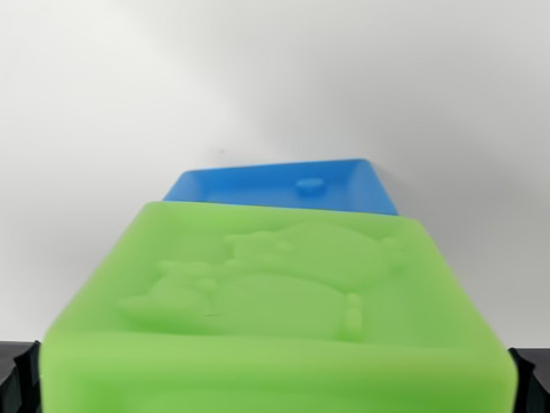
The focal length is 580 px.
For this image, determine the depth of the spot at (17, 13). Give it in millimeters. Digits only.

157

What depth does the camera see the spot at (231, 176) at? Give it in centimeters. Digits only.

16.2

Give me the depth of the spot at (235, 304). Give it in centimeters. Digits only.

7.7

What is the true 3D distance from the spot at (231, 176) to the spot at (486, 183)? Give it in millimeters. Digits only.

74

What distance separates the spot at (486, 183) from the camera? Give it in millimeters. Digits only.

167

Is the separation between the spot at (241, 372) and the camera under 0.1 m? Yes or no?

yes

